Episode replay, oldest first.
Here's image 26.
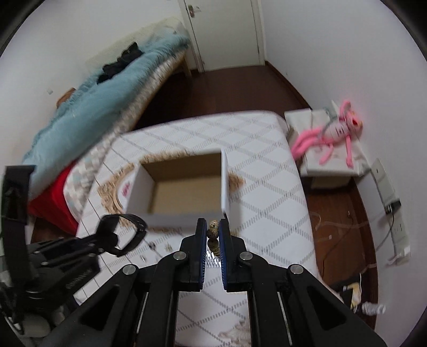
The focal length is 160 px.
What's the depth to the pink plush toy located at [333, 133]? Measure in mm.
586

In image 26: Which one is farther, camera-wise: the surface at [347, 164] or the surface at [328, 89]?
surface at [328, 89]

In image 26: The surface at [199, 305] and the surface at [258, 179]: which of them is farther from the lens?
surface at [258, 179]

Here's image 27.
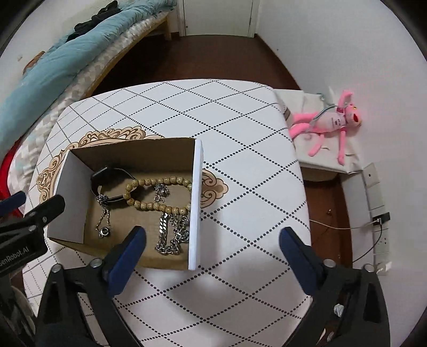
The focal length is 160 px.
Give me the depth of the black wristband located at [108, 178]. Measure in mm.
193

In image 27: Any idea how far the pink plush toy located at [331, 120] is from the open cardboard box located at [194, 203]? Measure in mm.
676

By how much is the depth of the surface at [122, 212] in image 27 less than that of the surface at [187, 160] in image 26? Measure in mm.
120

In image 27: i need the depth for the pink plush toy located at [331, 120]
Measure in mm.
506

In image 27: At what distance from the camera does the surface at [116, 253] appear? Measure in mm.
71

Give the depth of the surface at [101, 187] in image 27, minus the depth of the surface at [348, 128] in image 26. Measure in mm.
-320

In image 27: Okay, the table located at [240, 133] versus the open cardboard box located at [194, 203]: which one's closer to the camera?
open cardboard box

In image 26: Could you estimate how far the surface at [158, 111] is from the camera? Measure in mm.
1458

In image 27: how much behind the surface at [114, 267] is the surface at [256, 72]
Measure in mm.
995

